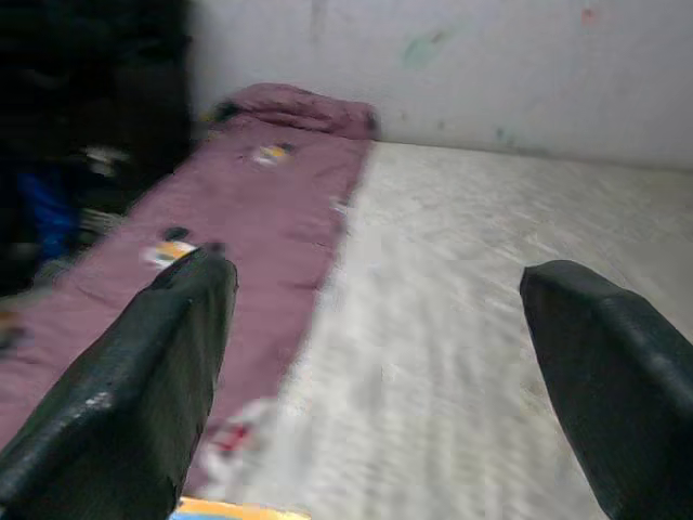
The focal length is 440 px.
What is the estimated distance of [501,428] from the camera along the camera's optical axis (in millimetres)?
516

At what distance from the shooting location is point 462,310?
695mm

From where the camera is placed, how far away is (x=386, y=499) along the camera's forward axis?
1.441 feet

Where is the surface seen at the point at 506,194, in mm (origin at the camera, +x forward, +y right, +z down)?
(1080, 388, -151)

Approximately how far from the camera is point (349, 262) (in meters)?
0.79

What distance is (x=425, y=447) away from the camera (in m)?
0.49

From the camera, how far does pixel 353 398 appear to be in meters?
0.54

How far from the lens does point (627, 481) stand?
0.07m

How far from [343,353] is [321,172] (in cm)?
55.7

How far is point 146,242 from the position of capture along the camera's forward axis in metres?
0.80

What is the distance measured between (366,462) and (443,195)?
28.14 inches

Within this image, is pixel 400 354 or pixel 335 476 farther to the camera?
pixel 400 354

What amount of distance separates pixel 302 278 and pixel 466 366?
288 mm

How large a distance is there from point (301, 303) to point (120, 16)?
0.74 metres

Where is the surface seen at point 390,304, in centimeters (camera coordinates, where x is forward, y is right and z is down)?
(69.5, 6.7, 7.7)

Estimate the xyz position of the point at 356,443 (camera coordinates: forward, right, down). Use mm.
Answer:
(490, 10, 208)

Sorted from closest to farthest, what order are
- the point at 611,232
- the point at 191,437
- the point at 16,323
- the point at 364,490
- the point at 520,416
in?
the point at 191,437 < the point at 364,490 < the point at 520,416 < the point at 16,323 < the point at 611,232

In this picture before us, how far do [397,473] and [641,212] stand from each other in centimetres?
92.3

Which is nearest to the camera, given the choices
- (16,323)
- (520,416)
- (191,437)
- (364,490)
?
(191,437)

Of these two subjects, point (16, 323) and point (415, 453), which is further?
point (16, 323)

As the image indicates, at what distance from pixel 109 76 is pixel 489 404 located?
1.03m

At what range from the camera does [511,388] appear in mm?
567

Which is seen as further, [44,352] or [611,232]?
[611,232]
